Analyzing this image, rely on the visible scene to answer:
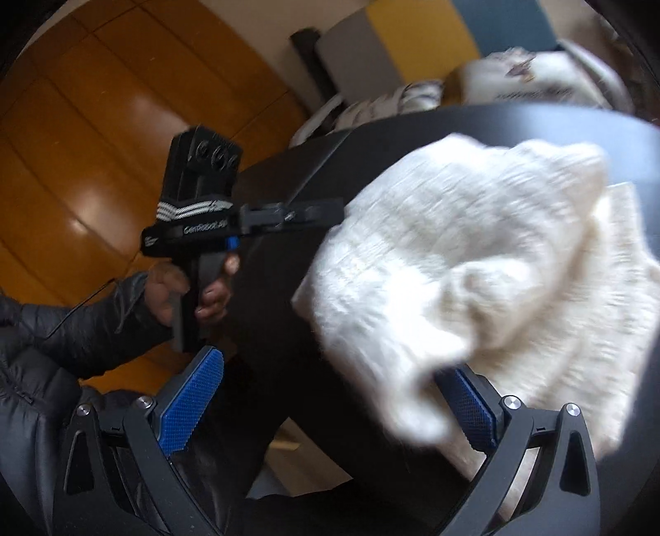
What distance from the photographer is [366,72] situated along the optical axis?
914mm

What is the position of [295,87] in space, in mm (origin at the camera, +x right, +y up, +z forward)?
(-232, 1356, 1438)

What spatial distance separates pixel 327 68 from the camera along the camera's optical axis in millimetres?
1003

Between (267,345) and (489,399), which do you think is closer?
(489,399)

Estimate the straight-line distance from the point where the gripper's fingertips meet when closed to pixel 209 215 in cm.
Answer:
10.9

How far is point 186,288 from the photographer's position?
0.18m

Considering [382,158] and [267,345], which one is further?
[382,158]

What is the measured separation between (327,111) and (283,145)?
0.56m

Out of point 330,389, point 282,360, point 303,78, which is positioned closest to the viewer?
point 330,389

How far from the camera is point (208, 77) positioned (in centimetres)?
108.7

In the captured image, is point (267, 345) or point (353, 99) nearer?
point (267, 345)

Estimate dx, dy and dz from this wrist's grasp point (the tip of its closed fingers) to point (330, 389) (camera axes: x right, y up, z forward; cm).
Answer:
(0.2, -6.6, 9.0)

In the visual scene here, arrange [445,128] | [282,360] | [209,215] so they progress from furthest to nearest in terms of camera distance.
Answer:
[445,128] > [282,360] > [209,215]

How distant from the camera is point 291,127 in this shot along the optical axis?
1.58 meters

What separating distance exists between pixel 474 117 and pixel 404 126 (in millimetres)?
153

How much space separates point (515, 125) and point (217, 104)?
1.56 m

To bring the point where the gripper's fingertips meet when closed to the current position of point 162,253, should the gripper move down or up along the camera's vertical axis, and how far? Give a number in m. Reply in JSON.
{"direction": "up", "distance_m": 0.054}

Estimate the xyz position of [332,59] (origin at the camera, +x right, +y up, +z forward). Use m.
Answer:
(0.023, 1.110, 0.943)

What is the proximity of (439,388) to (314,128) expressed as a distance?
1199mm

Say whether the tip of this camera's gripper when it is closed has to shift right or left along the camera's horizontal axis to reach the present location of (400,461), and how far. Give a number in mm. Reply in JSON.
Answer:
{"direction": "right", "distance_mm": 52}

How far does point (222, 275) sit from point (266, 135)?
1.61 meters

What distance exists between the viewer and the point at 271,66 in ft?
4.33

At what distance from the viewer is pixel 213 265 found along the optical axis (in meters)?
0.18

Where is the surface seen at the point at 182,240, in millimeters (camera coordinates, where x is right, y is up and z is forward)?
(-96, 24, 149)

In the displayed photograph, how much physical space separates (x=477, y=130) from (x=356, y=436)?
426 mm

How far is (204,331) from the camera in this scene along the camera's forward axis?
198 mm

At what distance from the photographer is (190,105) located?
1066mm
